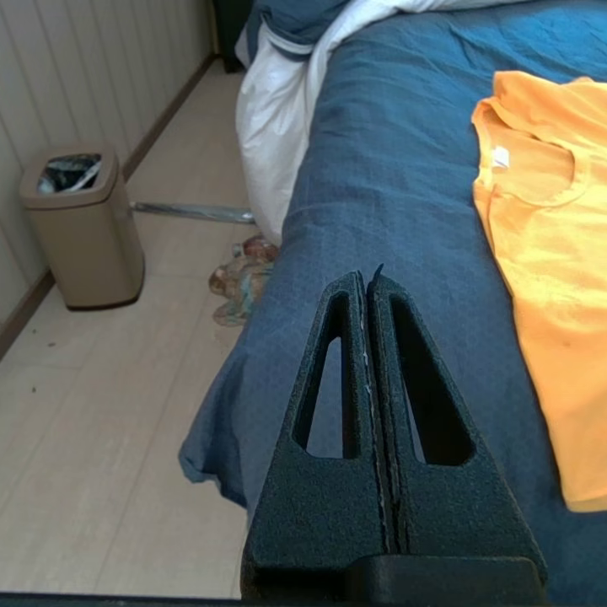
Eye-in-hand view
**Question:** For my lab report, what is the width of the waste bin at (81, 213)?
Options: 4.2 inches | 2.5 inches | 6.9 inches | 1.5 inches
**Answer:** 6.9 inches

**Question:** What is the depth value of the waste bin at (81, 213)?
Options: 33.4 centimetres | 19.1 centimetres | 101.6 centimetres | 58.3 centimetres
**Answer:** 101.6 centimetres

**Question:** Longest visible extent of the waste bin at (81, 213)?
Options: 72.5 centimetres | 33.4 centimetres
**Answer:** 33.4 centimetres

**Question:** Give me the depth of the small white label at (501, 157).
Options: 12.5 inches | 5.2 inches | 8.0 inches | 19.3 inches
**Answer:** 19.3 inches

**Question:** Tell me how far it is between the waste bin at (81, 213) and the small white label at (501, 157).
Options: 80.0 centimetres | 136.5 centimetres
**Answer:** 80.0 centimetres

